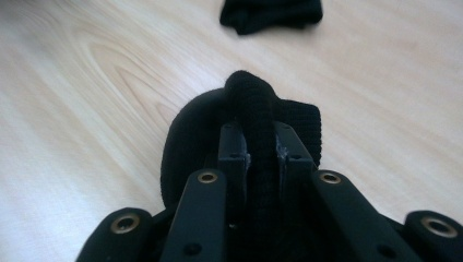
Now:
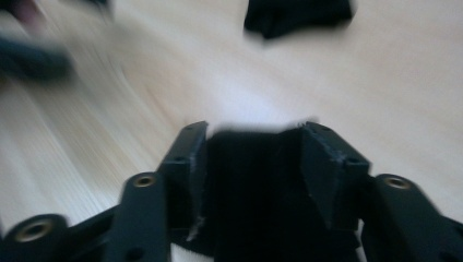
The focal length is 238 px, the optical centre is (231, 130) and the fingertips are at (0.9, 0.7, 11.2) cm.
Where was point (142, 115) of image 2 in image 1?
[113, 98]
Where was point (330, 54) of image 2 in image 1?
[298, 53]
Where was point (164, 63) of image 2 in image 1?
[137, 46]
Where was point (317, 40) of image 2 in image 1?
[286, 40]
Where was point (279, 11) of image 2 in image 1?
[254, 6]
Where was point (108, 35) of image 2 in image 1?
[76, 8]
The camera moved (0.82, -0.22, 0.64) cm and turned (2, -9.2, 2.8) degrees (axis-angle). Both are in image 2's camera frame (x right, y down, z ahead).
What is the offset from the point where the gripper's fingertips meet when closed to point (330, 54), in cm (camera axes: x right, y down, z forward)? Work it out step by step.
Match in image 1: (298, 53)
Lens distortion: small
Corrected for the turn = (298, 53) rotated by (-2, 9.2, -2.8) degrees = (337, 54)
Disparity in x = 337 - 330 = 7 px, too small to triangulate
Estimated depth ≈ 19.3 cm
Right of the camera ≈ 8.1 cm
Down from the camera ≈ -6.3 cm
Offset = (right, down, depth) - fingertips = (8.1, -6.3, 19.3) - (0.9, 0.7, 11.2) = (7.2, -7.0, 8.1) cm
If I closed now, would that point be between the fingertips? no
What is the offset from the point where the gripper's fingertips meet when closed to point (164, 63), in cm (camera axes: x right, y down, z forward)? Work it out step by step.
Match in image 1: (137, 46)
Lens distortion: small
Corrected for the turn = (137, 46) rotated by (-2, 9.2, -2.8) degrees = (176, 63)
Disparity in x = 176 - 164 = 12 px
Pixels from centre = 176 - 231 = -55 px
Depth = (focal length · move right - pixels from centre · move ahead) / disparity = (238 · 0.82 - (-55) · 0.64) / 12 = (195.16 - (-35.2)) / 12 = 230.36 / 12 = 19.2 cm
Right of the camera = (x - centre x) · depth / focal length = (164 - 231) · 19.2 / 238 = -5.4 cm
Down from the camera = (y - centre y) · depth / focal length = (63 - 130) · 19.2 / 238 = -5.4 cm
Offset = (right, down, depth) - fingertips = (-5.4, -5.4, 19.2) - (0.9, 0.7, 11.2) = (-6.3, -6.1, 8.0) cm
If I closed now, would that point be between the fingertips? no
